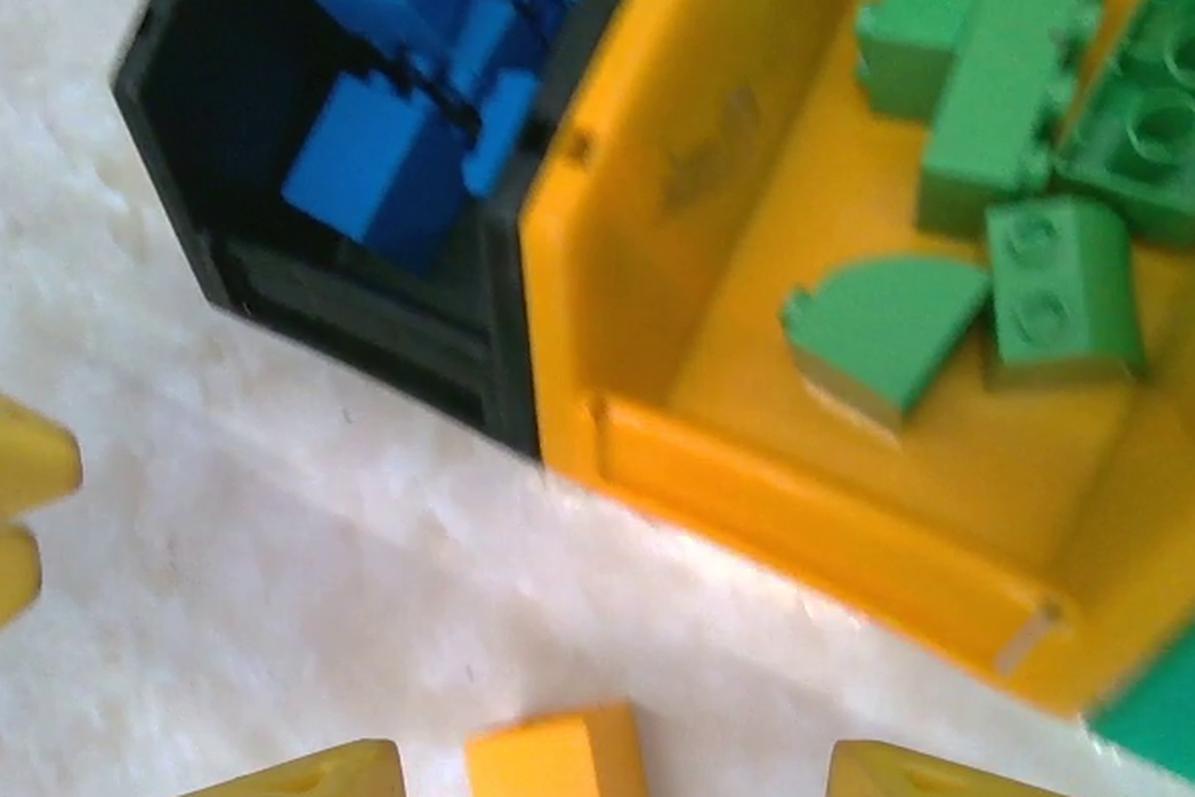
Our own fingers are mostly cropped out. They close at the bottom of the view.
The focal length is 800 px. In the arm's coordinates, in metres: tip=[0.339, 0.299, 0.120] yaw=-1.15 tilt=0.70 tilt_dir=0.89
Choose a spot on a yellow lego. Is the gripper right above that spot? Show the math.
Yellow lego: at (559, 783)
Where the gripper would land: (772, 691)
Error right in the picture ~ -0.044 m
Error up in the picture ~ -0.019 m
Picture right, in the arm's axes = (cos(yaw), sin(yaw)) = (cos(-1.15), sin(-1.15)) = (0.408, -0.913)
Picture up, in the arm's axes = (-sin(yaw), cos(yaw)) = (0.913, 0.408)
Move = error right * picture right + error up * picture up = -0.044 * (0.408, -0.913) + (-0.019) * (0.913, 0.408) = (-0.035, 0.032) m
Target = tip + move = (0.339, 0.299) + (-0.035, 0.032) = (0.304, 0.331) m
Distance to move = sqrt((-0.035)**2 + 0.032**2) = 0.047 m
Lined up (within 0.02 m)? 0.047 >= 0.02, so no
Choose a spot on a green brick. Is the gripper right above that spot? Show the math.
Green brick: at (1066, 320)
Where the gripper would land: (772, 691)
Error right in the picture ~ 0.065 m
Error up in the picture ~ 0.074 m
Picture right, in the arm's axes = (cos(yaw), sin(yaw)) = (cos(-1.15), sin(-1.15)) = (0.408, -0.913)
Picture up, in the arm's axes = (-sin(yaw), cos(yaw)) = (0.913, 0.408)
Move = error right * picture right + error up * picture up = 0.065 * (0.408, -0.913) + 0.074 * (0.913, 0.408) = (0.094, -0.029) m
Target = tip + move = (0.339, 0.299) + (0.094, -0.029) = (0.433, 0.270) m
Distance to move = sqrt(0.094**2 + (-0.029)**2) = 0.098 m
Lined up (within 0.02 m)? 0.098 >= 0.02, so no
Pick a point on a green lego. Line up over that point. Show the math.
Green lego: at (874, 338)
Where the gripper would land: (772, 691)
Error right in the picture ~ 0.030 m
Error up in the picture ~ 0.074 m
Picture right, in the arm's axes = (cos(yaw), sin(yaw)) = (cos(-1.15), sin(-1.15)) = (0.408, -0.913)
Picture up, in the arm's axes = (-sin(yaw), cos(yaw)) = (0.913, 0.408)
Move = error right * picture right + error up * picture up = 0.030 * (0.408, -0.913) + 0.074 * (0.913, 0.408) = (0.080, 0.003) m
Target = tip + move = (0.339, 0.299) + (0.080, 0.003) = (0.419, 0.302) m
Distance to move = sqrt(0.080**2 + 0.003**2) = 0.080 m
Lined up before moving (within 0.02 m)? 0.080 >= 0.02, so no
